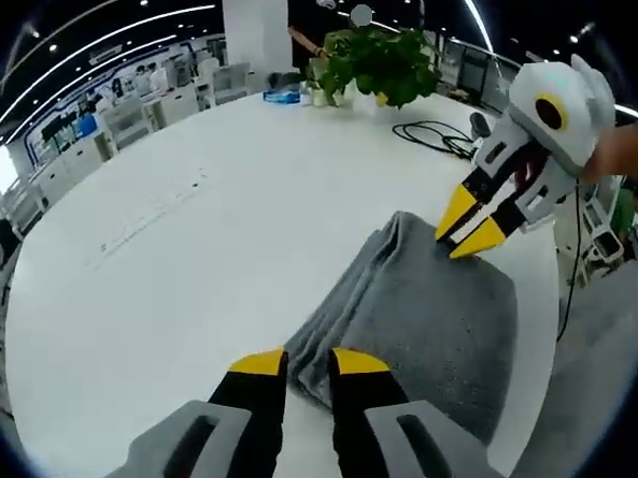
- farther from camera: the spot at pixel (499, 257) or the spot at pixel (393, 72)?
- the spot at pixel (393, 72)
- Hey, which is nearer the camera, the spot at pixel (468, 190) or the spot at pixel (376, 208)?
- the spot at pixel (468, 190)
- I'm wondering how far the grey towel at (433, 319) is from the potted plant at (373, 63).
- 59.6 cm
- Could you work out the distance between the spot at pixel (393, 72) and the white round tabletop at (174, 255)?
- 61.3 cm
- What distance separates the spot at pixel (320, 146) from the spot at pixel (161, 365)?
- 44.3 cm
